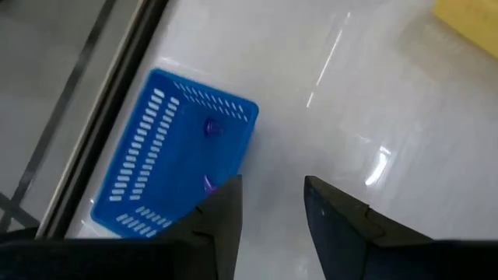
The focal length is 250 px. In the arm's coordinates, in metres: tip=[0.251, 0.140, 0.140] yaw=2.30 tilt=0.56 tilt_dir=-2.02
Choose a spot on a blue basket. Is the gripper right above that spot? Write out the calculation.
Blue basket: pixel (175, 164)
Going straight down, the gripper lands at: (296, 184)
Offset right in the image ≈ -0.129 m
Offset up in the image ≈ 0.022 m
Image right, in the arm's axes = (cos(yaw), sin(yaw)) = (cos(2.30), sin(2.30)) = (-0.666, 0.746)
Image up, in the arm's axes = (-sin(yaw), cos(yaw)) = (-0.746, -0.666)
Move = offset right × image right + offset up × image up = -0.129 × (-0.666, 0.746) + 0.022 × (-0.746, -0.666) = (0.070, -0.111) m
Goal = tip + move = (0.251, 0.140) + (0.070, -0.111) = (0.321, 0.029) m
Distance to move = √(0.070² + (-0.111)²) = 0.131 m
Lined up (within 0.02 m)? 0.131 ≥ 0.02, so no
